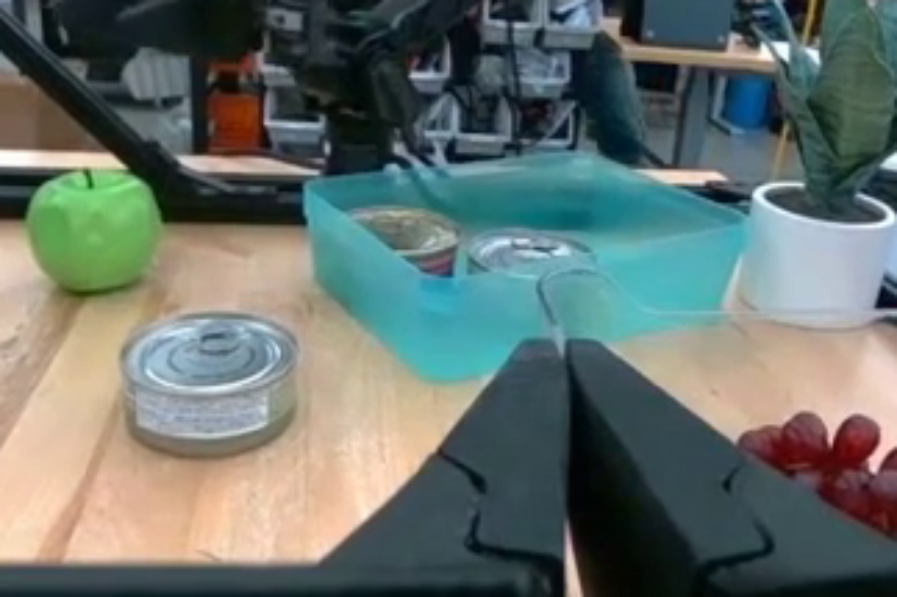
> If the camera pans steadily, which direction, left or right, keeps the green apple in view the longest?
left
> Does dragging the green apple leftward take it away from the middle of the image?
yes
